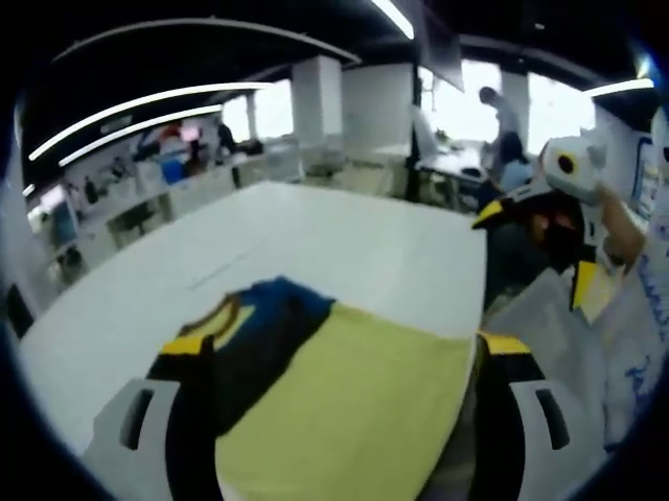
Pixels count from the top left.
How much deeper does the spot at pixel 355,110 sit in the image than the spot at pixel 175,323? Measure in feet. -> ~13.4 feet
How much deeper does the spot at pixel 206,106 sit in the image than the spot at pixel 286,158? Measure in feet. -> ~5.3 feet
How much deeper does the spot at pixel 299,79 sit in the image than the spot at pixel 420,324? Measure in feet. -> ~10.6 feet
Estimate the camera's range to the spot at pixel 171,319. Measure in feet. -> ~1.1 feet
